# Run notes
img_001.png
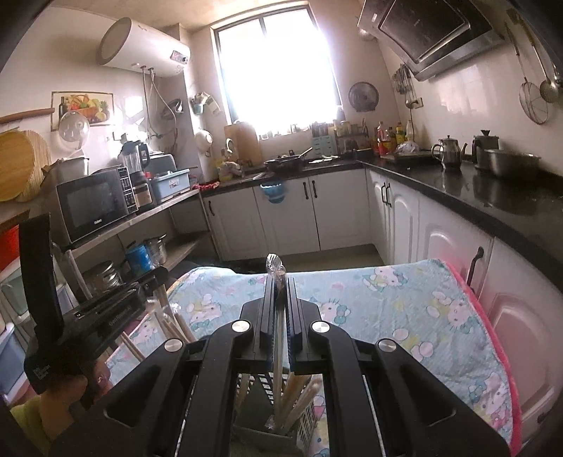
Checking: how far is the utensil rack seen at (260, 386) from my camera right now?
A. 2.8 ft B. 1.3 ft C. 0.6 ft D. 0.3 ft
C
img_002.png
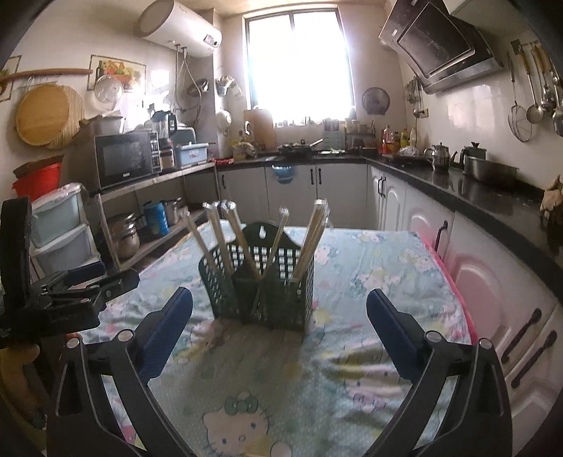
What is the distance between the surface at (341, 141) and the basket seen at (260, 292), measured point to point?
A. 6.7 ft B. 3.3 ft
A
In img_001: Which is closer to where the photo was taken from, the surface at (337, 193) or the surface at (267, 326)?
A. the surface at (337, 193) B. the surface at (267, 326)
B
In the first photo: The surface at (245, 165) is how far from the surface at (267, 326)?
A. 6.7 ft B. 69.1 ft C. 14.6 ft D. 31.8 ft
A
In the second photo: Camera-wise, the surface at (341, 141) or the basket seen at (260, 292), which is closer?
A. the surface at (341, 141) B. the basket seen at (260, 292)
B
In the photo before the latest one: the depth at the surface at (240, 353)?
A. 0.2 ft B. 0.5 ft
A
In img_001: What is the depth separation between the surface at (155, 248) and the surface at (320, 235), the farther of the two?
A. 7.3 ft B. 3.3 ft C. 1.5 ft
C
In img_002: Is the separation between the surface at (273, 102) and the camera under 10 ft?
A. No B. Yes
B
